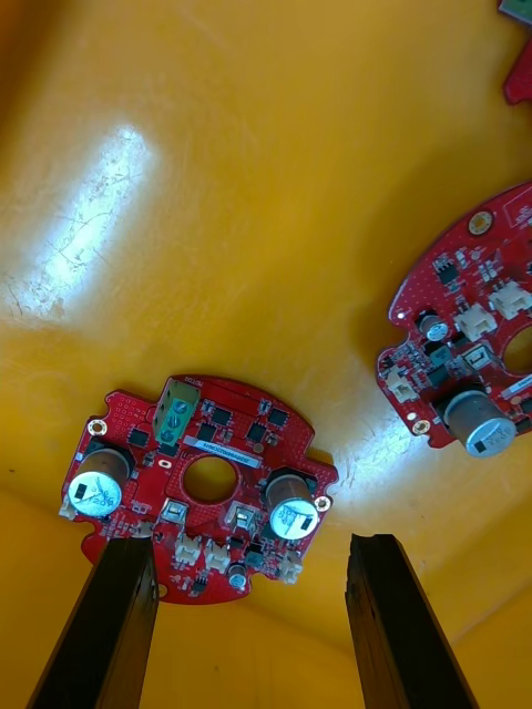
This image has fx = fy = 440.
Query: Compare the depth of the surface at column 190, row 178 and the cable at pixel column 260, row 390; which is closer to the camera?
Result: Cable not visible
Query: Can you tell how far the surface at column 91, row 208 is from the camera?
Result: 123 millimeters
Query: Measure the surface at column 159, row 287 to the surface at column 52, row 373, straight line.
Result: 47 millimeters
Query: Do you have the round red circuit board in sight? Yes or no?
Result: Yes
